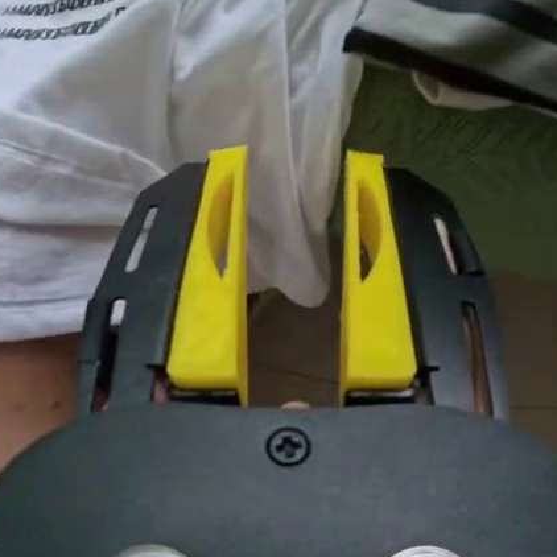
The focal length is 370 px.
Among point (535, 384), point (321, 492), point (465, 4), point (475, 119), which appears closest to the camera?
point (321, 492)

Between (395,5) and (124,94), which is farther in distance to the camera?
(124,94)

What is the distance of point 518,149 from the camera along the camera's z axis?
0.522 ft

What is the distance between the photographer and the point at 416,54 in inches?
4.77

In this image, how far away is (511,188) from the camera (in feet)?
0.564

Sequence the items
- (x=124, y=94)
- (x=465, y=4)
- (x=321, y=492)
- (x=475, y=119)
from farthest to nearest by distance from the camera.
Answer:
(x=124, y=94), (x=475, y=119), (x=465, y=4), (x=321, y=492)

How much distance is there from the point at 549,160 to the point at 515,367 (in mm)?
589

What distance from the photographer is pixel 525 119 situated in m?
0.150

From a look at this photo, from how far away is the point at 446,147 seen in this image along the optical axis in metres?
0.169

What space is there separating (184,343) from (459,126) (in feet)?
0.545

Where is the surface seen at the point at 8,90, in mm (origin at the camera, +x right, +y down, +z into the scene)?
(-196, -116, 198)

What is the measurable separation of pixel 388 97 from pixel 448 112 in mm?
32

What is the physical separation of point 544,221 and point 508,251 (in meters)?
0.028

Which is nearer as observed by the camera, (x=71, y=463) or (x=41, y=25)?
(x=71, y=463)

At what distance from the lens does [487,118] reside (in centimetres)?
15.5

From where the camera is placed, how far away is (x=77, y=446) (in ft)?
0.178

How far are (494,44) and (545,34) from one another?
0.026 meters

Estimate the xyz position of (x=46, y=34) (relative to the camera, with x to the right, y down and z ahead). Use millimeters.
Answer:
(-172, -158, 194)

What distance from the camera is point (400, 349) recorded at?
0.070 m

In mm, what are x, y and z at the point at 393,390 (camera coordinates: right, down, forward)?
(21, 22, 69)

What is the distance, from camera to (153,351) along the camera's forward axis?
71mm

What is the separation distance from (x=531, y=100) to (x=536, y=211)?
7.3 centimetres

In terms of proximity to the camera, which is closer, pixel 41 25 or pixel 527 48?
pixel 527 48
